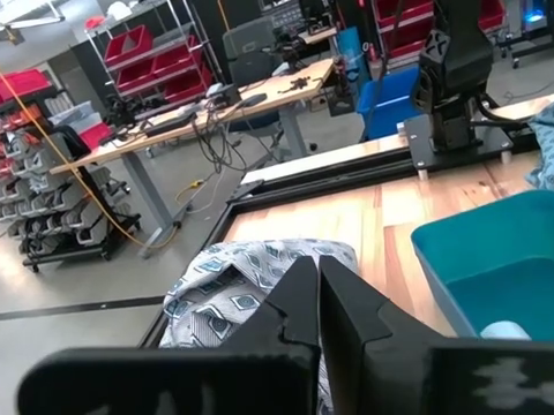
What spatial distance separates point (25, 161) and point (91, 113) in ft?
1.717

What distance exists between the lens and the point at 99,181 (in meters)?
2.833

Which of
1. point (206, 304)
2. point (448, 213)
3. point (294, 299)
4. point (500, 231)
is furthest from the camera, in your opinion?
point (448, 213)

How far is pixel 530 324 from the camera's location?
28.6 centimetres

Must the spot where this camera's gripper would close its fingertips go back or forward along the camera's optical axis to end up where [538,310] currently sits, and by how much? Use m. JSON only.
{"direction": "forward", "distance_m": 0.184}

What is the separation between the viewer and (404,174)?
0.552 m

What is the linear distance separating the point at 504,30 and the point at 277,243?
4153mm

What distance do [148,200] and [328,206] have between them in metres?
2.386

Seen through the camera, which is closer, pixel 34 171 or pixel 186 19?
pixel 34 171

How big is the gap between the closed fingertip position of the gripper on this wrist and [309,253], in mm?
248

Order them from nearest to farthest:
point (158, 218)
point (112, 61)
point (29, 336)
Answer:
point (29, 336) → point (158, 218) → point (112, 61)

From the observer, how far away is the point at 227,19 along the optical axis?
415.1 cm

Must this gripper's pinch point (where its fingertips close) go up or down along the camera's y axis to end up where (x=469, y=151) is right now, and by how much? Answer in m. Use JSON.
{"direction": "up", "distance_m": 0.096}

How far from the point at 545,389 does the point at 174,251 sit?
2.576m

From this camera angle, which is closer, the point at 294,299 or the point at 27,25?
the point at 294,299

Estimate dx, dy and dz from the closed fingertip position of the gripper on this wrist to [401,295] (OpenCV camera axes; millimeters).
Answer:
(111, 66, 254)

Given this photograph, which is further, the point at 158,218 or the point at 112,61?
the point at 112,61

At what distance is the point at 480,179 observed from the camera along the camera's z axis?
48.0cm

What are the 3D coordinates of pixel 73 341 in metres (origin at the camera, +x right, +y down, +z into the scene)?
(-1.100, 0.727, 1.995)

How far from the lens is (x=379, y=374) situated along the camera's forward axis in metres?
0.057

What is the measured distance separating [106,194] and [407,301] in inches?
117.14

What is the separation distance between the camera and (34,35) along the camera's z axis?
473.0cm

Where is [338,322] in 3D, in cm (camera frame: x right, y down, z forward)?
(1.3, 2.4, 7.7)

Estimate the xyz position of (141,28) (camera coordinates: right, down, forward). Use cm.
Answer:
(-161.7, -213.9, 444.1)

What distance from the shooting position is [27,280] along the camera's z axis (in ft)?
9.678

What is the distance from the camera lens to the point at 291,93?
67.78 inches

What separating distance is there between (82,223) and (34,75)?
1.016 meters
